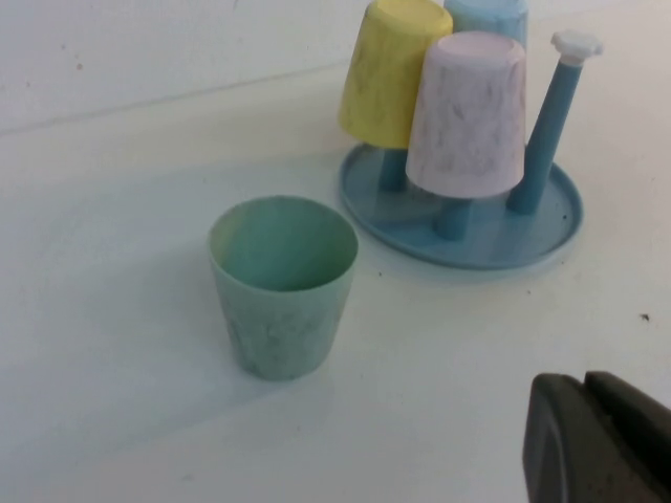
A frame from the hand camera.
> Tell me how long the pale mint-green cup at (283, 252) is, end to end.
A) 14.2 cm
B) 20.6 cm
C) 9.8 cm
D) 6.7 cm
C)
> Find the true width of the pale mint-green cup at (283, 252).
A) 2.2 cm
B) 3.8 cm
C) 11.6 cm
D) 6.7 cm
D)
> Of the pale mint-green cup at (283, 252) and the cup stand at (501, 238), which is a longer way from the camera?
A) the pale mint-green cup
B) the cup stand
B)
